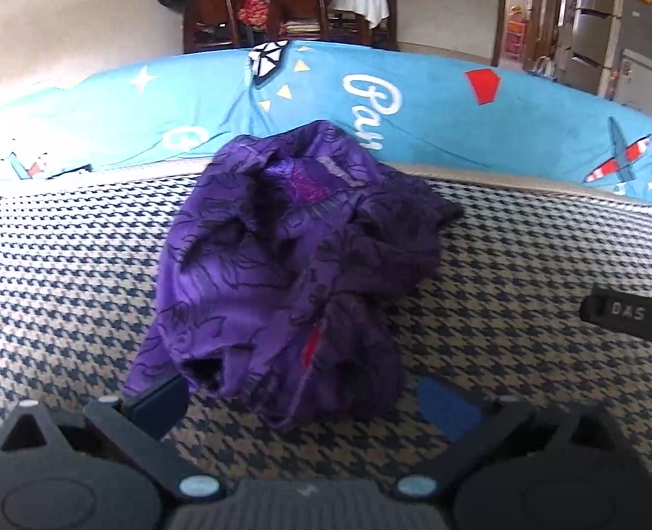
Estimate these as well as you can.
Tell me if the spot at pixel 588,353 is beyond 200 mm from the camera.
yes
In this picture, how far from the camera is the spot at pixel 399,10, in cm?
about 312.5 cm
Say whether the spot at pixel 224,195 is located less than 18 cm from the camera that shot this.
no
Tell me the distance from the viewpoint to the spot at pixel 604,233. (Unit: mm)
about 444 mm
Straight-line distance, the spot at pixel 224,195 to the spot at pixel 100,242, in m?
about 0.218 m
